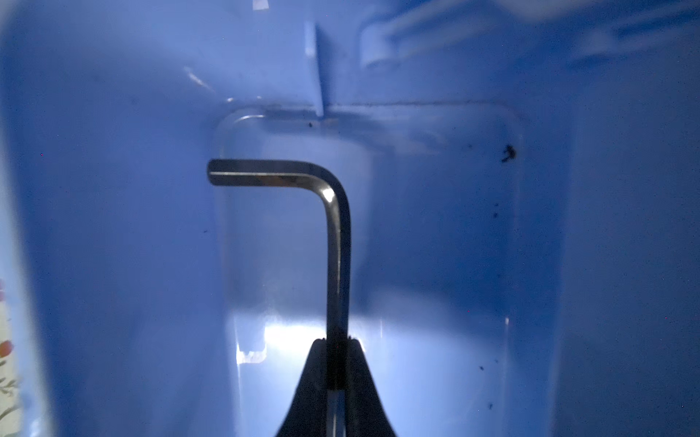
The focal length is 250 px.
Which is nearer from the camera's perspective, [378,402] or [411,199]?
[378,402]

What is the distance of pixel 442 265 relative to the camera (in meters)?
0.118

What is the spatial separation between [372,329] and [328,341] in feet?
0.133

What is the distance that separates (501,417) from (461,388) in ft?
0.094

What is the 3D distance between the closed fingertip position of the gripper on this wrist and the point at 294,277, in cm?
3.7

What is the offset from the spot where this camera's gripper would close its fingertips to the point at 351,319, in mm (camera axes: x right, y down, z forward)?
(8, -2, 25)

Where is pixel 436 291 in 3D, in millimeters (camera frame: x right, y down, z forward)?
(49, 36, 120)

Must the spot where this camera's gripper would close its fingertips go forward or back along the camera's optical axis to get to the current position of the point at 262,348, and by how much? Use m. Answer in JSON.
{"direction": "forward", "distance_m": 0.026}

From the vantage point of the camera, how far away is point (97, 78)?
0.170 ft

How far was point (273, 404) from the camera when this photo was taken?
124mm

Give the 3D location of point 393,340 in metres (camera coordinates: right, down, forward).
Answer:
(0.028, 0.059, 0.122)

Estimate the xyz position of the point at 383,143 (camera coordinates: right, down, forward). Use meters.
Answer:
(0.020, -0.029, 0.109)

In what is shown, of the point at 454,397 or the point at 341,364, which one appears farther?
the point at 454,397

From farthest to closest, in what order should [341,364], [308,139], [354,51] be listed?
[308,139]
[341,364]
[354,51]

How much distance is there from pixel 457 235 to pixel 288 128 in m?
0.091

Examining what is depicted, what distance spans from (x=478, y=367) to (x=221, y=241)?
141 mm

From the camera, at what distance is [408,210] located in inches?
4.51

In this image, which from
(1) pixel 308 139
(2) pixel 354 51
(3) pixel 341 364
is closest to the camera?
(2) pixel 354 51

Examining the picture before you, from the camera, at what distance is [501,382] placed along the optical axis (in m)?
0.128

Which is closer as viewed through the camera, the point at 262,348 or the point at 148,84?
the point at 148,84

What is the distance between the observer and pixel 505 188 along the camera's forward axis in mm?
114

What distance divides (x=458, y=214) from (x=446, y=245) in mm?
15

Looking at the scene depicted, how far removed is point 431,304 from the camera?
12.1 cm

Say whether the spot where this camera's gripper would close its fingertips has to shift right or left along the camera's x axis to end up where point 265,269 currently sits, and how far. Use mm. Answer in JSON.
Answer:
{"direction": "left", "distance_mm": 33}

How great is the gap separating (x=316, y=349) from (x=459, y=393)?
93 millimetres

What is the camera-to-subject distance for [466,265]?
118 millimetres

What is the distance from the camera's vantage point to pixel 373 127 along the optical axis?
0.108 meters
